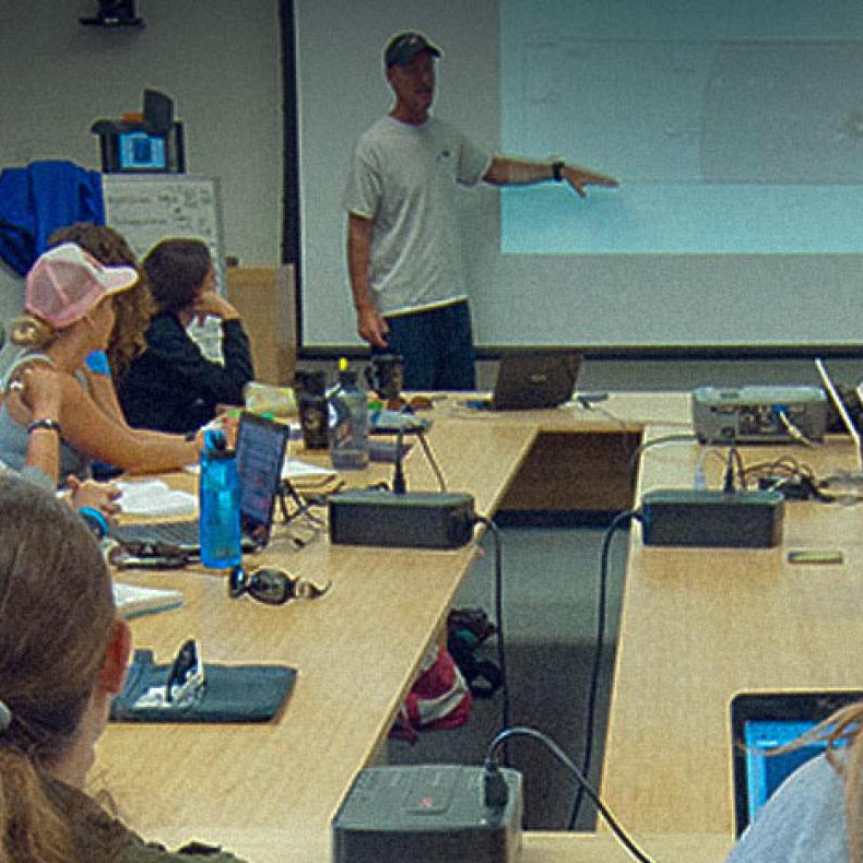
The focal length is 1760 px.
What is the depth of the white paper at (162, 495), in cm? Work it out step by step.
Endpoints: (118, 501), (197, 501)
Actual size: about 16.9 cm
Size in the image = 197 - 118 = 79 px
Distance = focal length * actual size / size in the image = 1760 * 16.9 / 79 = 376.5 cm
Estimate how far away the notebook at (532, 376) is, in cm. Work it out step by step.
Endpoints: (470, 401), (570, 401)
Actual size: about 29.1 cm
Size in the image = 570 - 470 = 100 px
Distance = focal length * actual size / size in the image = 1760 * 29.1 / 100 = 512.2 cm
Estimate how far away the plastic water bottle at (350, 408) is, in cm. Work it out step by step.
Endpoints: (345, 359), (350, 471)
Actual size: about 27.0 cm
Size in the image = sqrt((350 - 345)^2 + (471 - 359)^2) = 112 px
Distance = focal length * actual size / size in the image = 1760 * 27.0 / 112 = 424.3 cm
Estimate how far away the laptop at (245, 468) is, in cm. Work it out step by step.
Endpoints: (129, 566), (285, 424)
Actual size: about 39.9 cm
Size in the image = sqrt((285 - 129)^2 + (566 - 424)^2) = 211 px
Distance = focal length * actual size / size in the image = 1760 * 39.9 / 211 = 332.8 cm
